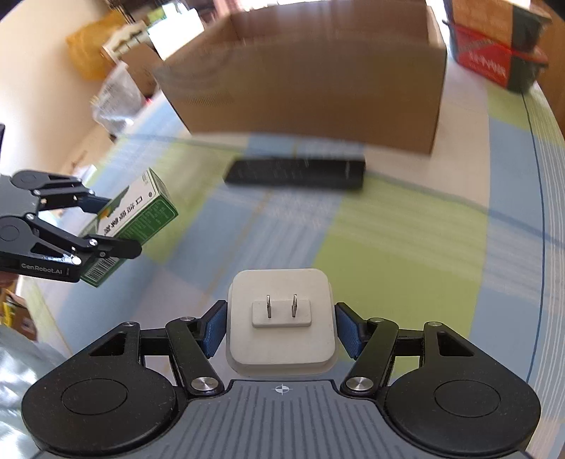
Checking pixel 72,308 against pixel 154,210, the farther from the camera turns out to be pixel 72,308.
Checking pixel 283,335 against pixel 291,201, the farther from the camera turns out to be pixel 291,201.
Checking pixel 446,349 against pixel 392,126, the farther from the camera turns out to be pixel 392,126.
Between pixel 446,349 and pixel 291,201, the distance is 202 millimeters.
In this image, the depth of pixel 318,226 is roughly 234 millimeters.
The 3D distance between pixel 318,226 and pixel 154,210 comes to 146 millimeters.
